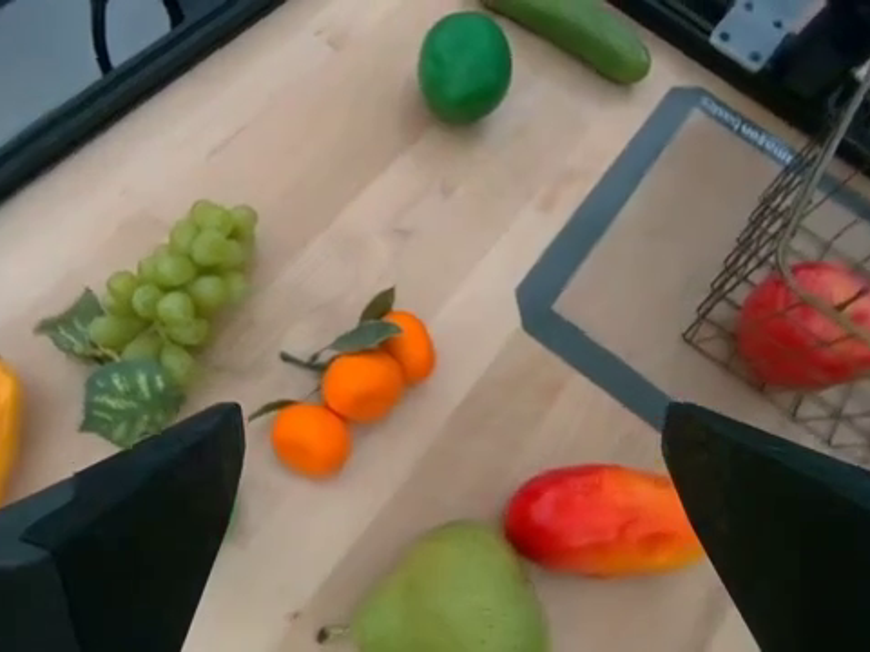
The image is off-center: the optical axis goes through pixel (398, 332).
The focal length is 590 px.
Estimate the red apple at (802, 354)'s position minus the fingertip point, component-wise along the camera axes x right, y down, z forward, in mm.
(233, -5, 241)

